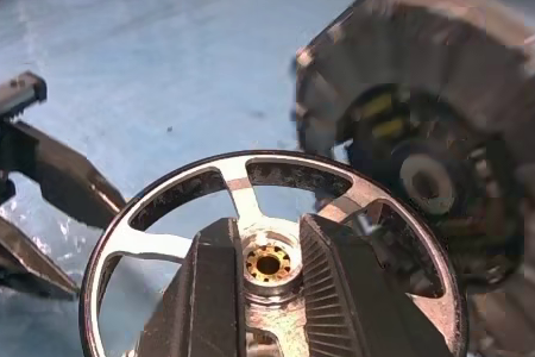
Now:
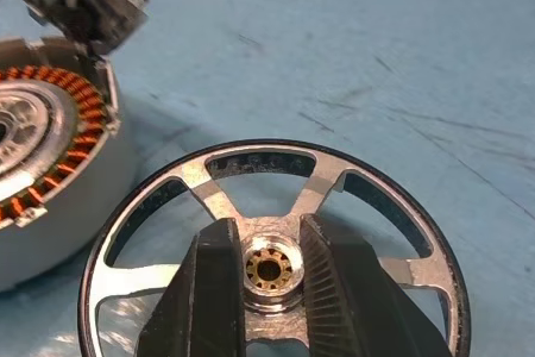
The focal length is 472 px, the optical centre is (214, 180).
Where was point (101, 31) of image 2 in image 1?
hidden
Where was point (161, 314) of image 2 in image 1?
on the gripper
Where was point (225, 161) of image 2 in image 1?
moved
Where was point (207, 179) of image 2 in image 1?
moved
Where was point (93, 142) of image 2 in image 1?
out of view
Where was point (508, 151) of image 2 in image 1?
out of view
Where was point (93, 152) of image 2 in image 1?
out of view
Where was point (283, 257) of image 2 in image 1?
moved
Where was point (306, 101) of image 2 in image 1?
out of view
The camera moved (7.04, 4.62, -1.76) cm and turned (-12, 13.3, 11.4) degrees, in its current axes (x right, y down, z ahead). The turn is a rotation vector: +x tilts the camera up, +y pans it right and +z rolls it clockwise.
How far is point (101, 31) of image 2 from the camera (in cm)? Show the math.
Match in image 1: hidden, so can't triangulate
Estimated depth ≈ 15.3 cm
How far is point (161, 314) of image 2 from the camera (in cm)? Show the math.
Match in image 1: it moves with the camera, so can't triangulate
Estimated depth ≈ 7.2 cm
